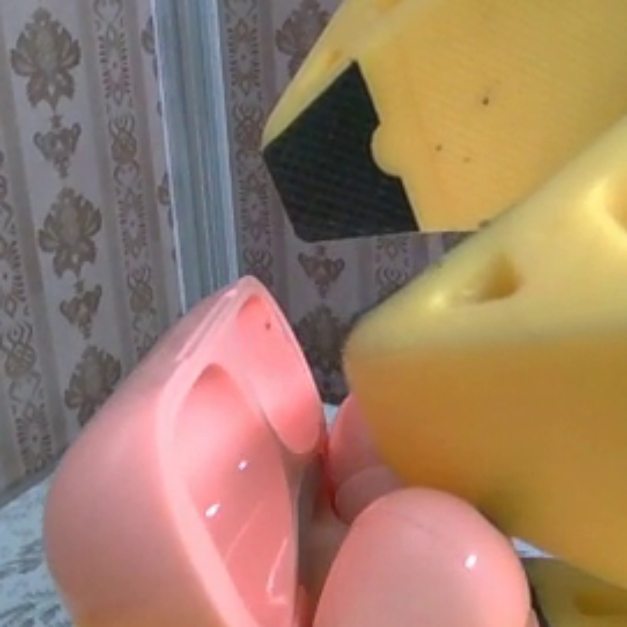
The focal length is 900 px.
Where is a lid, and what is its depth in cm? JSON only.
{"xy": [181, 498], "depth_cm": 5.6}
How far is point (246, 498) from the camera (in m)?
0.070
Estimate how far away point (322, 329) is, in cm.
83.9
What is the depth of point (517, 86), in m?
0.111
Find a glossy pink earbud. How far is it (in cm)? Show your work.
Location: (424, 598)
Endpoints: (313, 626), (523, 577)
Span in the image = √((523 - 313)² + (626 - 577)²) = 216 px
Actual span ≈ 1.5 cm
Depth = focal length × actual span / span in the image = 900 × 1.5 / 216 = 6.2 cm
